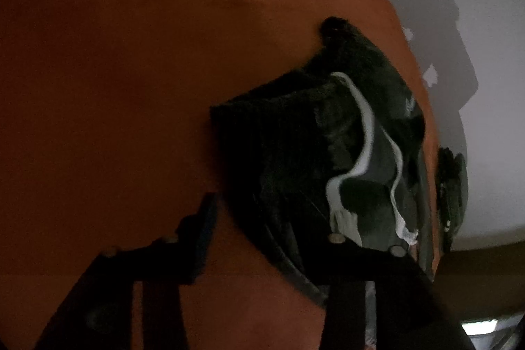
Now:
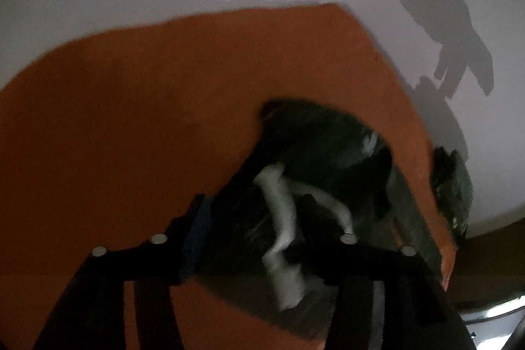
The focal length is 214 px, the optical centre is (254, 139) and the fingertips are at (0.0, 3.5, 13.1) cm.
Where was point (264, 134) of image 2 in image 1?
[325, 49]
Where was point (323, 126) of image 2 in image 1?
[376, 65]
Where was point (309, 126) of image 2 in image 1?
[364, 59]
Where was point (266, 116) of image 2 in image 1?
[327, 34]
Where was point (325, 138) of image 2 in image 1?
[383, 75]
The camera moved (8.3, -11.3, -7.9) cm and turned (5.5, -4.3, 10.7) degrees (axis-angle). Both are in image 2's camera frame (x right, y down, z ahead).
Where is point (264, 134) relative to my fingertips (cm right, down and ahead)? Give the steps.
Match in image 1: (325, 49)
Lens distortion: too large to triangulate
Estimated depth: about 35.5 cm
Right of the camera = (x - centre x) * depth / focal length = (264 - 254) * 35.5 / 214 = 1.7 cm
Down from the camera = (y - centre y) * depth / focal length = (134 - 139) * 35.5 / 214 = -0.8 cm
Offset = (right, down, depth) - fingertips = (1.7, -0.8, 35.5) - (0.0, 3.5, 13.1) = (1.7, -4.3, 22.4) cm
Between the fingers? no
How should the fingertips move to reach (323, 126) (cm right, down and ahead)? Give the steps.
Match in image 1: (376, 65)
Lens distortion: too large to triangulate
Estimated depth: about 36.2 cm
Right of the camera: about 12.2 cm
Down from the camera: about -2.3 cm
Offset = (right, down, depth) - fingertips = (12.2, -2.3, 36.2) - (0.0, 3.5, 13.1) = (12.2, -5.8, 23.1) cm
Between the fingers? no
